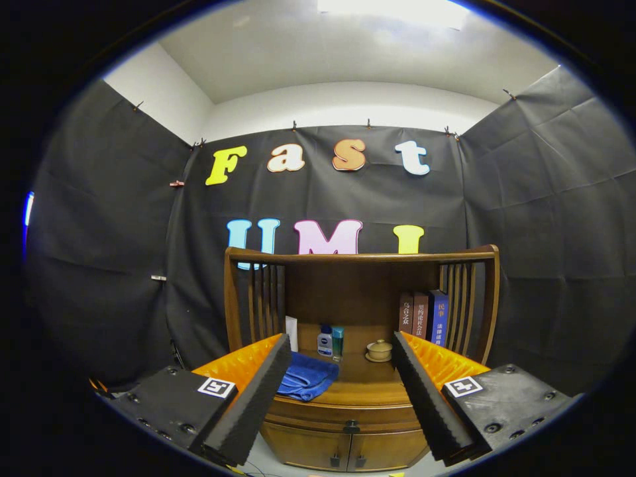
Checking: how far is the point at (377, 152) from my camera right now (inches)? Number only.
44.8
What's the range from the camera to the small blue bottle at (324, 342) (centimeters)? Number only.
62.7
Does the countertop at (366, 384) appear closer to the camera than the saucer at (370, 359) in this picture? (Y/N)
Y
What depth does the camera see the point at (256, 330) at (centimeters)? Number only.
49.9
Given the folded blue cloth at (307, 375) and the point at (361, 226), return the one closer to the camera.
folded blue cloth at (307, 375)
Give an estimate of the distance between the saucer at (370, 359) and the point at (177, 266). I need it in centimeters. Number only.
120.9
